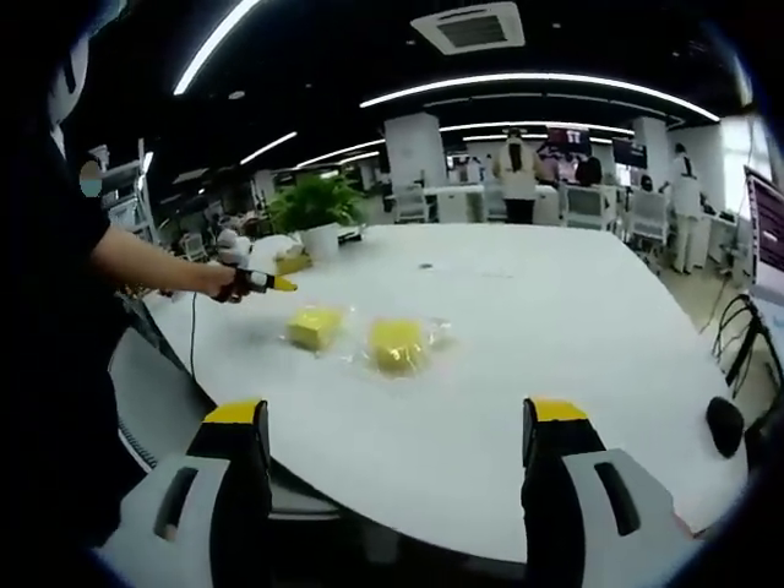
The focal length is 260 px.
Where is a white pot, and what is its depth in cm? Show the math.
Position in the image: (320, 241)
Endpoints: (304, 248), (336, 240)
Size in the image = √((336 − 304)² + (248 − 240)²) = 33 px
Physical size ≈ 12.4 cm
Depth = focal length × physical size ÷ size in the image = 260 × 12.4 ÷ 33 = 97.7 cm
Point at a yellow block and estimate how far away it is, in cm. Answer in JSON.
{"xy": [314, 325], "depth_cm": 43.0}
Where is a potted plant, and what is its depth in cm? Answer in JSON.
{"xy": [316, 205], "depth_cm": 84.8}
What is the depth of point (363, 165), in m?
5.408
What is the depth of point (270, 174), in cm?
504.1
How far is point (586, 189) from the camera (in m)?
1.753
